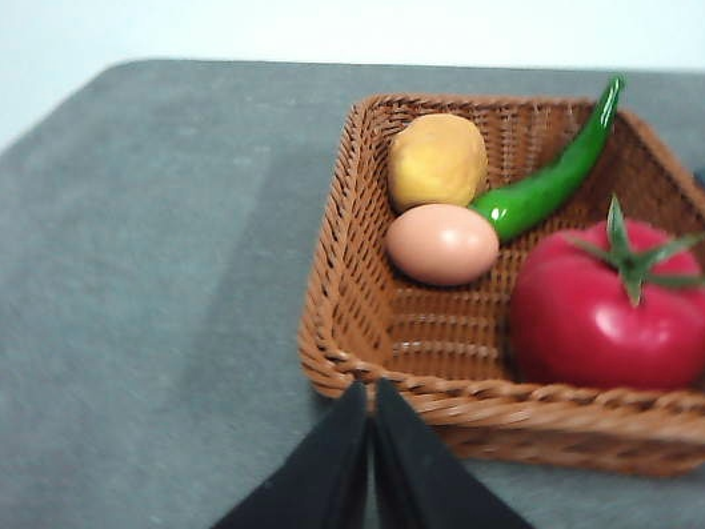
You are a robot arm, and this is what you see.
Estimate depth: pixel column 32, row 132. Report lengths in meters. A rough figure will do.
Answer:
About 0.52 meters from the camera.
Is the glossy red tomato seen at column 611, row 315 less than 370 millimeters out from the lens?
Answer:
Yes
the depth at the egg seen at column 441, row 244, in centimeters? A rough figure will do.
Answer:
31 centimeters, roughly.
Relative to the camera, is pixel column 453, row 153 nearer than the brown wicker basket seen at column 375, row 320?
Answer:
No
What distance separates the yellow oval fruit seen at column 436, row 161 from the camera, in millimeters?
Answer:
Estimated at 346 millimeters.
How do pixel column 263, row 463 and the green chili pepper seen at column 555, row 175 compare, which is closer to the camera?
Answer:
pixel column 263, row 463
